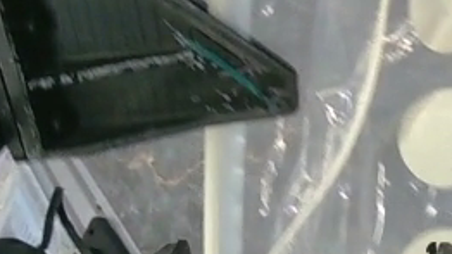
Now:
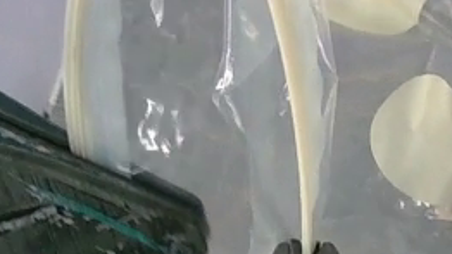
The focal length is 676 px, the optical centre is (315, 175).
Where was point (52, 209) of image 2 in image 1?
[190, 54]
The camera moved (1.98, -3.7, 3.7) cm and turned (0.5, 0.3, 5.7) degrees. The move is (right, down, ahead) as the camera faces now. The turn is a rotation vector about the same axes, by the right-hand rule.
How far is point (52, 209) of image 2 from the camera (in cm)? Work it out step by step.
Same point in image 1: (190, 54)
Lens distortion: small
Without the rotation = (190, 54) rotated by (-0.5, -0.3, -5.7) degrees = (175, 73)
Shift in y = 73 - 209 = -136 px
Pixels from centre = 73 - 175 = -102 px
Depth = (focal length * move down - pixels from centre * move ahead) / shift = (676 * (-3.7) - (-102) * 3.7) / (-136) = (-2501.2 - (-377.4)) / (-136) = -2123.8 / (-136) = 15.6 cm
